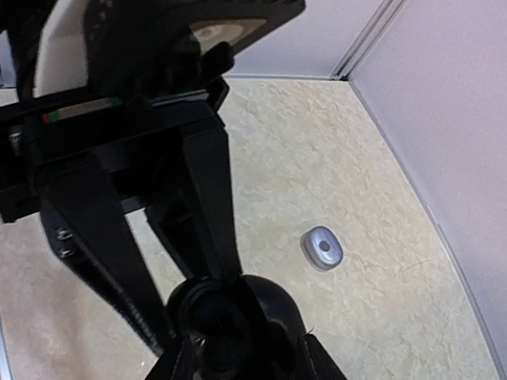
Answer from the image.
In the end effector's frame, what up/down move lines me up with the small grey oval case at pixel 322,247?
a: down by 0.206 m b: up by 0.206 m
a: down by 0.206 m
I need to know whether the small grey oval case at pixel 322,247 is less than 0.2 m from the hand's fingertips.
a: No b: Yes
a: No
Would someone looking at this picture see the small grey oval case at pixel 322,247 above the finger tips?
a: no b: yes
b: yes
